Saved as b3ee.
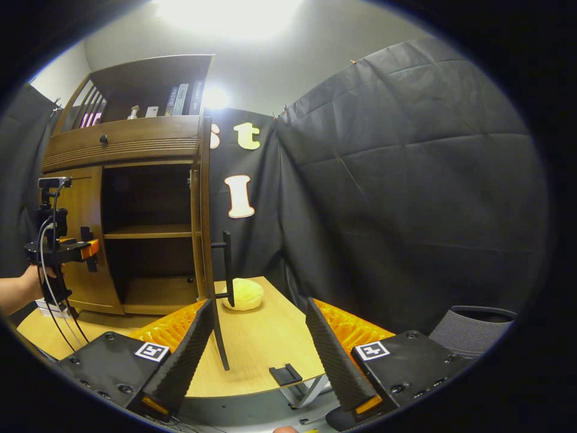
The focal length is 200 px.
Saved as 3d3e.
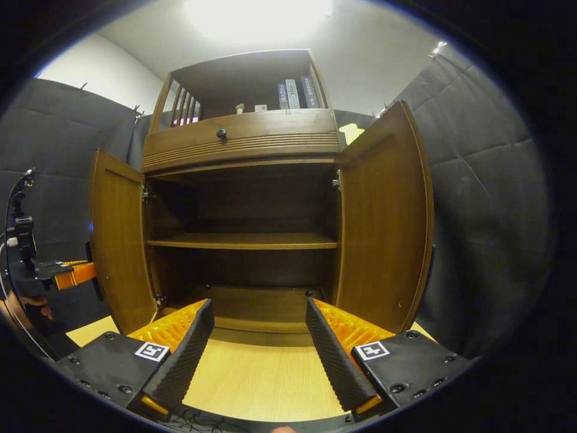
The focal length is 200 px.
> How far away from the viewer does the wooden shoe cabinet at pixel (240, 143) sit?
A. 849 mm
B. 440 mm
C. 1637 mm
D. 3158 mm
B. 440 mm
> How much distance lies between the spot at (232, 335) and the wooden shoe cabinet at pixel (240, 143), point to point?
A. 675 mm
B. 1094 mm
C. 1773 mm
A. 675 mm
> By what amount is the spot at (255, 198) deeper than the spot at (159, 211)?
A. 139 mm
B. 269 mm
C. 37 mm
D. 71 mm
B. 269 mm
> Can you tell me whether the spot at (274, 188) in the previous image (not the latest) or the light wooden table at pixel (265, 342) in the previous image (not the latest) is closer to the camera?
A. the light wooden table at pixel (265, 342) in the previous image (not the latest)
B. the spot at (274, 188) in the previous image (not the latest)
A. the light wooden table at pixel (265, 342) in the previous image (not the latest)
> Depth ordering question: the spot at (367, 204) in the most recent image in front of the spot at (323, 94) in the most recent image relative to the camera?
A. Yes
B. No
A. Yes
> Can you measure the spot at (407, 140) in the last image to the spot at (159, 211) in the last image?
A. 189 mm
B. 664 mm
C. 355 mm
B. 664 mm
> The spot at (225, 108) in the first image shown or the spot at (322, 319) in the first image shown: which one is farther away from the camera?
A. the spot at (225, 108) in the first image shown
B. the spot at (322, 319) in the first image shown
A. the spot at (225, 108) in the first image shown
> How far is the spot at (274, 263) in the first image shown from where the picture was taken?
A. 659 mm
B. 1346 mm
B. 1346 mm
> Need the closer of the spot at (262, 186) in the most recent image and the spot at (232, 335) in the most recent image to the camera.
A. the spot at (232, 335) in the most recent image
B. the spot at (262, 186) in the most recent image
A. the spot at (232, 335) in the most recent image
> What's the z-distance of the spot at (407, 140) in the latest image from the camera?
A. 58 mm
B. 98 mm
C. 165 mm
C. 165 mm
